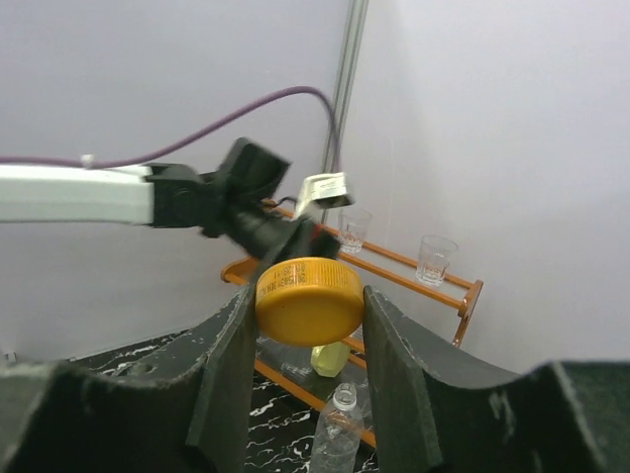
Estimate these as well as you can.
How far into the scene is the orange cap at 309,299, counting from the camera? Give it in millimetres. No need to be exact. 125 mm.
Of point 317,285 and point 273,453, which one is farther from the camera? Point 273,453.
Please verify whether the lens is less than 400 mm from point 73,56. No.
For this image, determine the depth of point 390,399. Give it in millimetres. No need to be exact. 84 mm.
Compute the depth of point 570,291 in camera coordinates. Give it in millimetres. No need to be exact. 671 mm.
